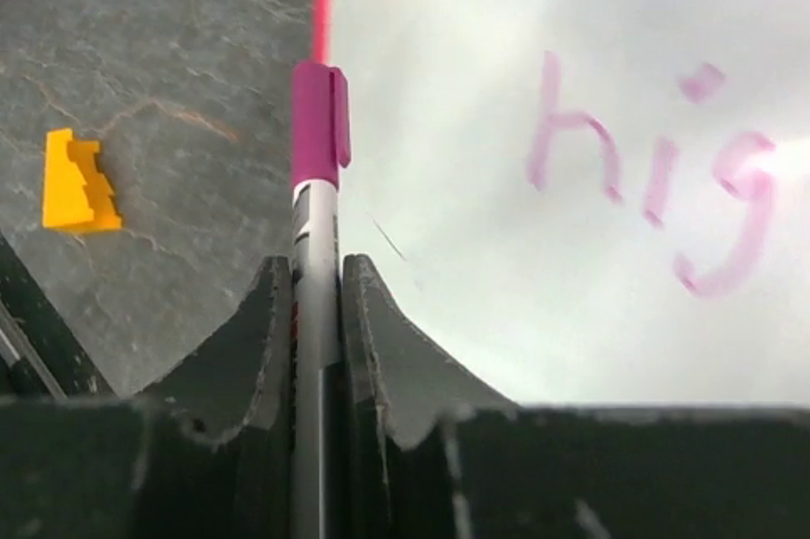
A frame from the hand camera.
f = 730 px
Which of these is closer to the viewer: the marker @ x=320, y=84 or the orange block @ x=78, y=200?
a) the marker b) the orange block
a

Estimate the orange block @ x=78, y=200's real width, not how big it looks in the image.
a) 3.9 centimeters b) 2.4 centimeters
a

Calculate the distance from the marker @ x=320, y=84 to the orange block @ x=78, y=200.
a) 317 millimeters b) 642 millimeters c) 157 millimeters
a

